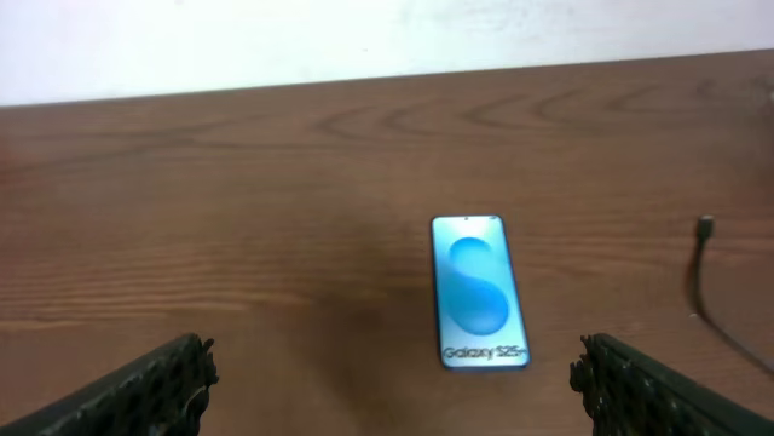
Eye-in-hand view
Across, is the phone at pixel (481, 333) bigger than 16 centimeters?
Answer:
no
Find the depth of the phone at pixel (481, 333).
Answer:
33.9 centimeters
